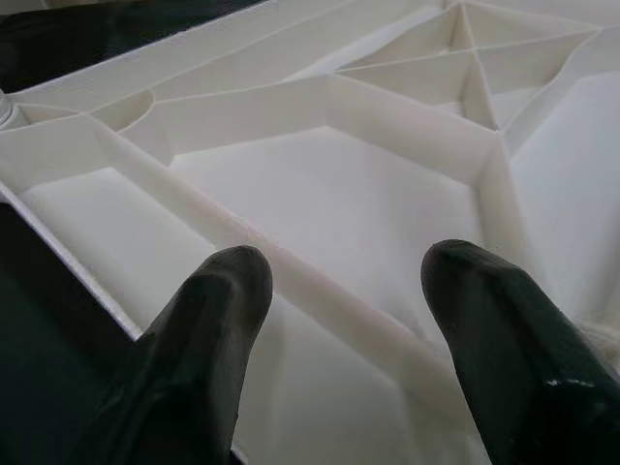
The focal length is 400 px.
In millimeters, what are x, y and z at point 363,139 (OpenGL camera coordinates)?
(27, 48, -206)

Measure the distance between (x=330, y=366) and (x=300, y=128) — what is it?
0.131 metres

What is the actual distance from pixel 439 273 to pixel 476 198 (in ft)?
0.308

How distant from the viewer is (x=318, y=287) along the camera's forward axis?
127 millimetres

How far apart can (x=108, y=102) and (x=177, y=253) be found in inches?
3.79

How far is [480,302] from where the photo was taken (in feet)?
0.243

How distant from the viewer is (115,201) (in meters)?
0.168

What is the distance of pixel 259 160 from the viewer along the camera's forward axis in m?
0.194

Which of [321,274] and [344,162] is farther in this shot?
[344,162]

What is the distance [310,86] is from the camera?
0.198m

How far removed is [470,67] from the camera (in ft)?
0.677

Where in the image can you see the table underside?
(320, 185)

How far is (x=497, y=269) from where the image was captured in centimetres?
7.4

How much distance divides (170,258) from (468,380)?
0.365ft

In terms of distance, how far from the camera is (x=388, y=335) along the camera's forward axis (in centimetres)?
11.5

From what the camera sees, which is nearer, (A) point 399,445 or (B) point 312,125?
(A) point 399,445

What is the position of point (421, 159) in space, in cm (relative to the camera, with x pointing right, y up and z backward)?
(5.3, 3.5, -19.0)

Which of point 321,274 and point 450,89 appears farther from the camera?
point 450,89
